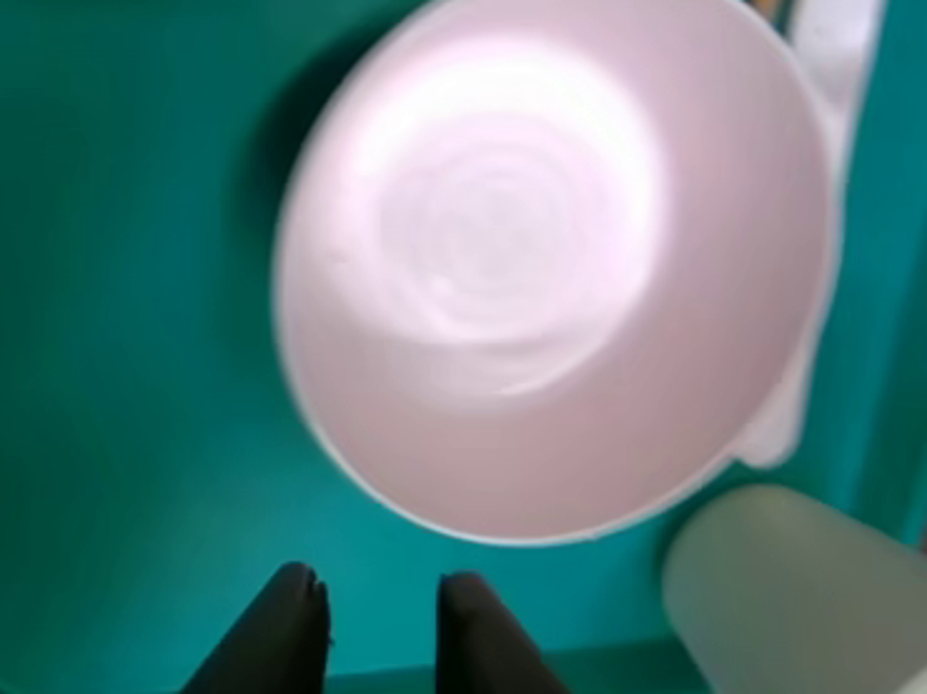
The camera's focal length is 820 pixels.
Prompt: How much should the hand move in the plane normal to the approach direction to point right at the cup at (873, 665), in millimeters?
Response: 107 millimeters to the right, 73 millimeters down.

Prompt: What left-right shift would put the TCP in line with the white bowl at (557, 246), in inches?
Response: 1.8 inches to the right.

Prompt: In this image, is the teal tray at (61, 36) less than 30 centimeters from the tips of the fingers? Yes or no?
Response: Yes.

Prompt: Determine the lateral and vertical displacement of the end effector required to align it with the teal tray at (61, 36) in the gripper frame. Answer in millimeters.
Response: 67 millimeters to the left, 50 millimeters up.

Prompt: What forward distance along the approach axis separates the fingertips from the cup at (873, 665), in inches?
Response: Roughly 2.1 inches.

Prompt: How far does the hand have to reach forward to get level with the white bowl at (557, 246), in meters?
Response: Roughly 0.122 meters.

